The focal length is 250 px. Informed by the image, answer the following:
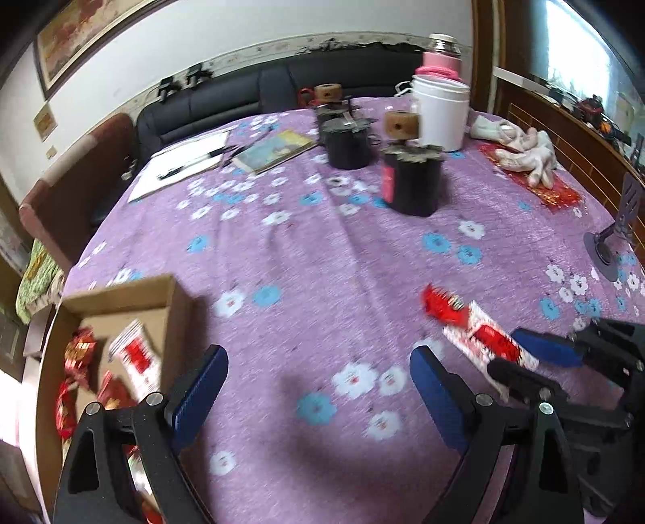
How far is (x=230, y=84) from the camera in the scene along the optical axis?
92.9cm

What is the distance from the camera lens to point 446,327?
15.3 cm

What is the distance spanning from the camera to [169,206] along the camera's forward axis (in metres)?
0.30

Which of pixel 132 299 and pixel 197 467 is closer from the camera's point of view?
pixel 197 467

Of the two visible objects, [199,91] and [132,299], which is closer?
[132,299]

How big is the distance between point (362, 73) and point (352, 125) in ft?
3.77

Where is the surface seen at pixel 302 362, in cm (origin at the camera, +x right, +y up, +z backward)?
(-1.0, -5.6, -15.5)

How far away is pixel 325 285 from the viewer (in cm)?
18.6

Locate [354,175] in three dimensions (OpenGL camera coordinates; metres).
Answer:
(0.041, 0.120, -0.270)

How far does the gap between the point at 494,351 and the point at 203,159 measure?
46.9cm

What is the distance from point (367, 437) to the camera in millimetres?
123

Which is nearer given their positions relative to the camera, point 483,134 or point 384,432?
point 384,432

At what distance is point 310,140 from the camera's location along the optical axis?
0.33m

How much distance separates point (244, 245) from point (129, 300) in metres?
0.12

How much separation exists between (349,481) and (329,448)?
0.03 m

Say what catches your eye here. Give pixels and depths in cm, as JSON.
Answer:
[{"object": "brown cardboard box", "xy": [169, 298], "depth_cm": 15.3}]

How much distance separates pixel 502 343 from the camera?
0.13 m

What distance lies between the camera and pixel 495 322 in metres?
0.15
